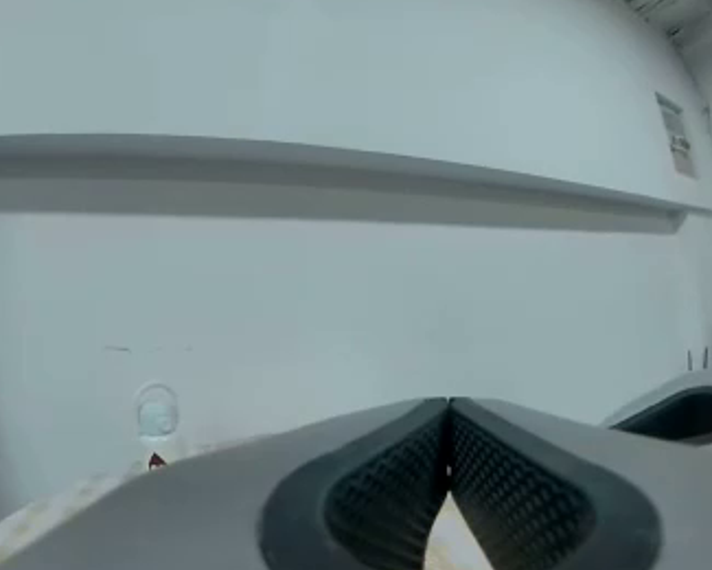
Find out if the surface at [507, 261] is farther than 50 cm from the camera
Yep

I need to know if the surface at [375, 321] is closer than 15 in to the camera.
Nope

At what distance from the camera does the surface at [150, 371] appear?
80.0 cm

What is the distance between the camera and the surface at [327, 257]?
89.3 cm

